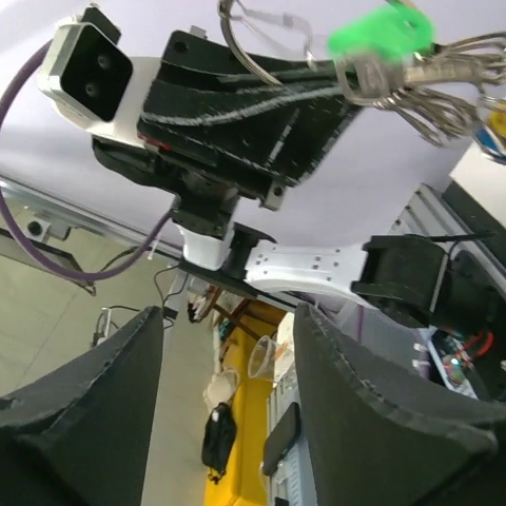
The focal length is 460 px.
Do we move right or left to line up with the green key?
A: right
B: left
A

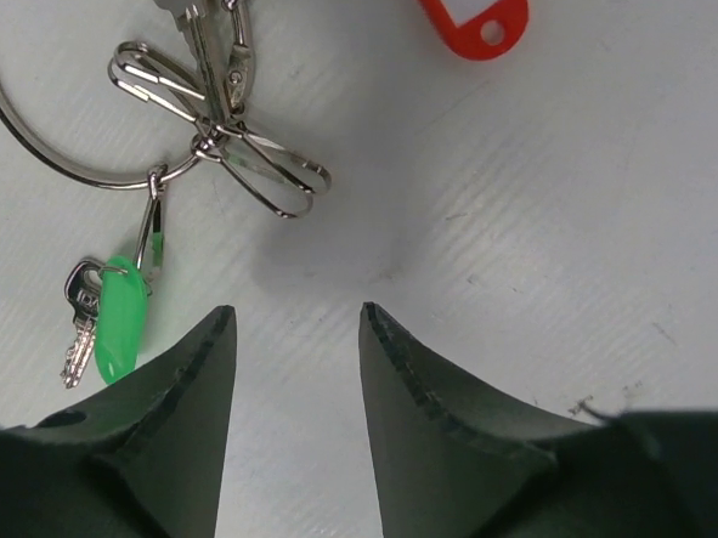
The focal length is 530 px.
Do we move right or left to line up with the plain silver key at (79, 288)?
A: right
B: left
B

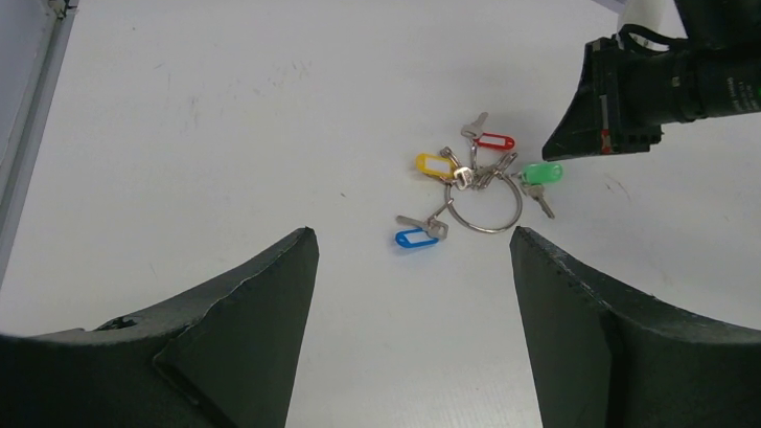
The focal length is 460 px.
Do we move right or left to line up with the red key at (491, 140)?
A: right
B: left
A

